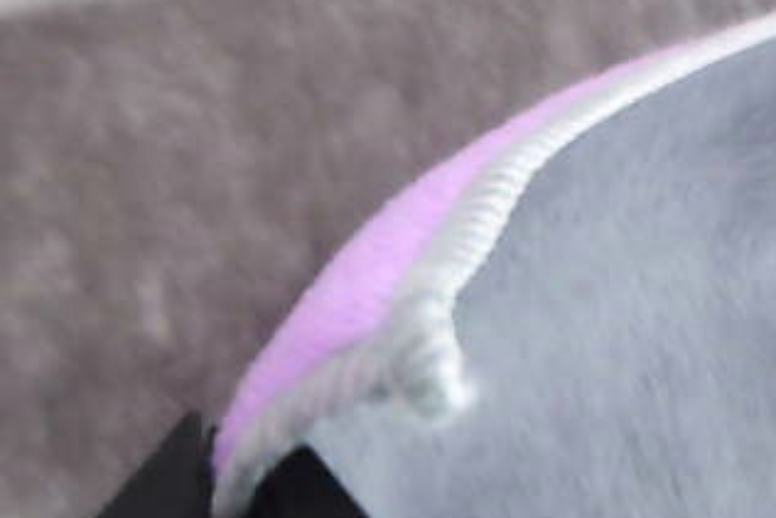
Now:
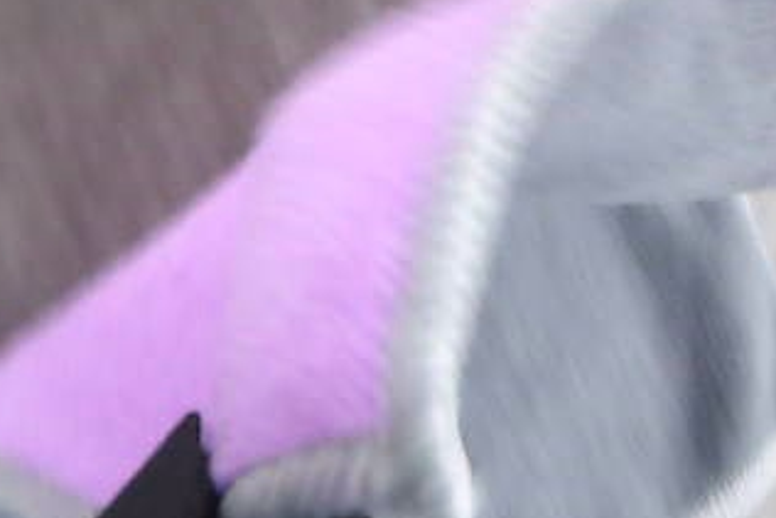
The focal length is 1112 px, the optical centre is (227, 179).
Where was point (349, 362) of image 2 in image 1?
moved
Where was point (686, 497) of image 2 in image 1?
out of view
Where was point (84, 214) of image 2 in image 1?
out of view
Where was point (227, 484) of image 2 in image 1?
on the gripper
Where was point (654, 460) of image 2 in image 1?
out of view
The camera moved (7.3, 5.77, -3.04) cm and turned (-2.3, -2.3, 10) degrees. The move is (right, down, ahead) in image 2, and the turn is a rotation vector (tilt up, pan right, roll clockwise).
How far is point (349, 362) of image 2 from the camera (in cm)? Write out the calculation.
Same point in image 1: it moved, so can't triangulate
Depth ≈ 10.0 cm
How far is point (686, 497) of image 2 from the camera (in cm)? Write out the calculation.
Same point in image 1: out of view, so can't triangulate
Depth ≈ 28.1 cm
